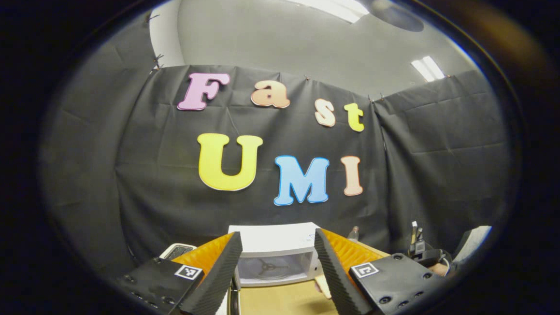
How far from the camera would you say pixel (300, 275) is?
18.8in

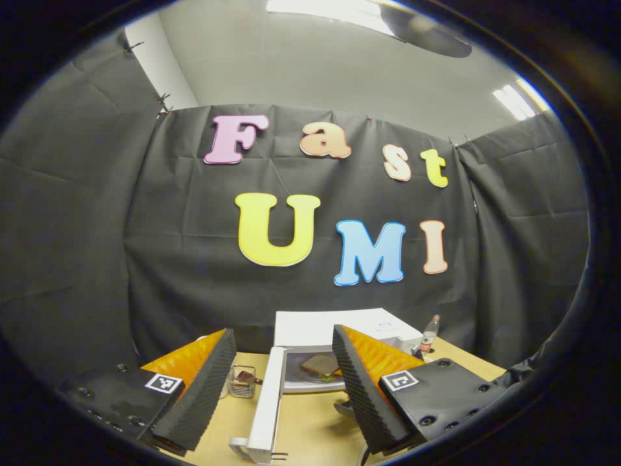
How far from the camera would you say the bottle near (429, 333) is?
26.6in

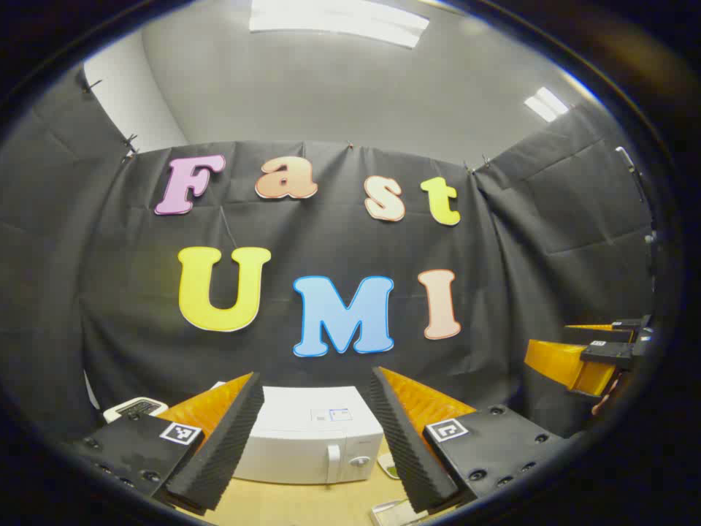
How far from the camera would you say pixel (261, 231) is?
31.8in

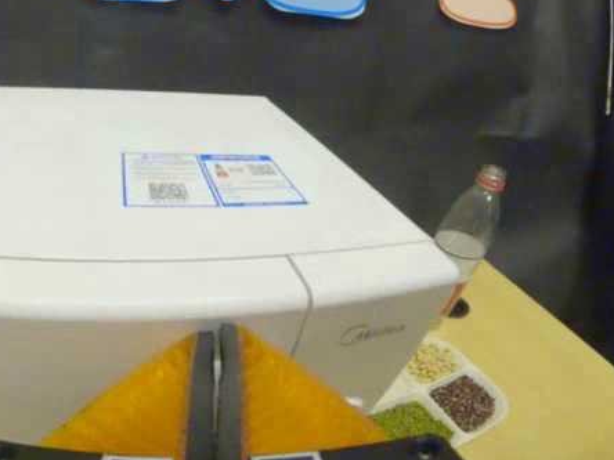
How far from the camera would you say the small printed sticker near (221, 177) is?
8.8in

